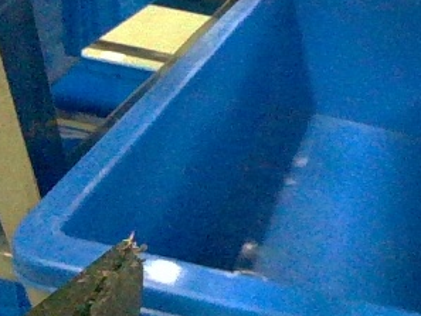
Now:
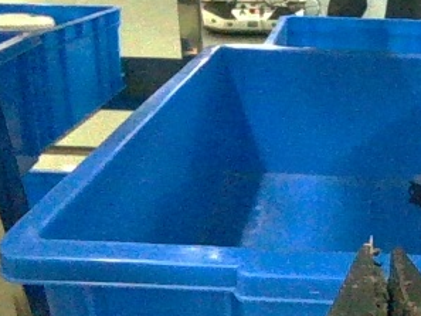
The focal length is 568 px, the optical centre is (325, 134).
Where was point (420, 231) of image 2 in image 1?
out of view
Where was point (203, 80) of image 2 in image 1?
[264, 10]
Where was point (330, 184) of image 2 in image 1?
[383, 140]
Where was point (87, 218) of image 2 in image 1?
[120, 193]
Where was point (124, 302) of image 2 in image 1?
out of view
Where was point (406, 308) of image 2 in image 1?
on the gripper
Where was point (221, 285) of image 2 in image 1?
out of view
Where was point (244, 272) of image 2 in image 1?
out of view
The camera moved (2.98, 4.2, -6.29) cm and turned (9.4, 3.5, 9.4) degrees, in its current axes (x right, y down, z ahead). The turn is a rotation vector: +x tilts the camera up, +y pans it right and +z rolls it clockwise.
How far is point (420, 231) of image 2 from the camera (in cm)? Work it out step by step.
Match in image 1: out of view, so can't triangulate
Estimated depth ≈ 63.6 cm
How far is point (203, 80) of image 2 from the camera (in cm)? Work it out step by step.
Match in image 1: (264, 10)
Lens distortion: small
Corrected for the turn = (264, 10) rotated by (-9.4, -3.5, -9.4) degrees = (219, 118)
Disparity in y = 118 - 80 = 38 px
Pixels from centre = 118 - 134 = -16 px
Depth = (focal length × move down - pixels from centre × move ahead) / disparity = (568 × 4.2 - (-16) × (-6.29)) / 38 = (2385.6 - 100.64) / 38 = 2284.96 / 38 = 60.1 cm
